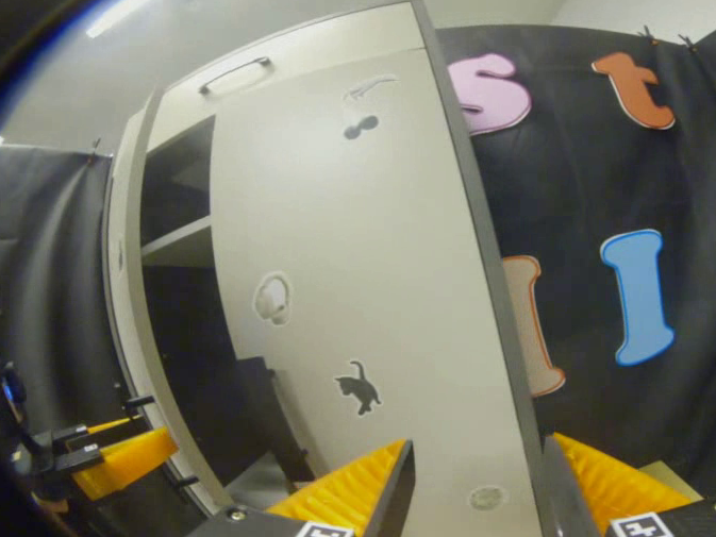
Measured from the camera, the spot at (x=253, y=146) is 342 mm away.
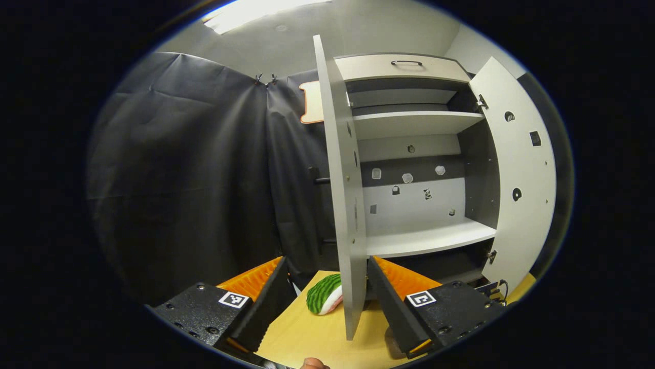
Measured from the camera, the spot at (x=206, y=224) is 420 mm away.
